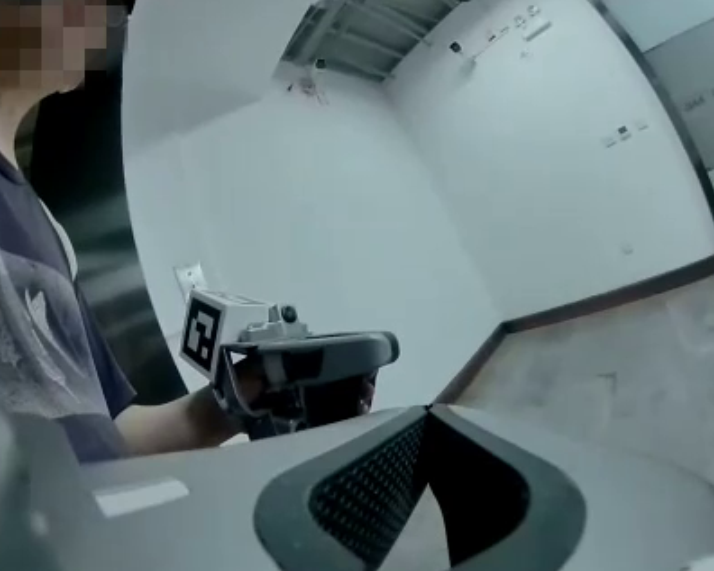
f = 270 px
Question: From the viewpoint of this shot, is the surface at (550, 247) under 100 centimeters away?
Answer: no

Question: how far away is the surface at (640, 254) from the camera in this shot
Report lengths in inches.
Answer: 53.8 inches

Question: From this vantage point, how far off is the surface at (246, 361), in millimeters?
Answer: 216 millimeters

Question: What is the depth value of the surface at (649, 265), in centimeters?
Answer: 133.1 centimeters

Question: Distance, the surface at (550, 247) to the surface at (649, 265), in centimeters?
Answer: 85.8 centimeters

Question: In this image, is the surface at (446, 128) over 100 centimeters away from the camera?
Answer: yes

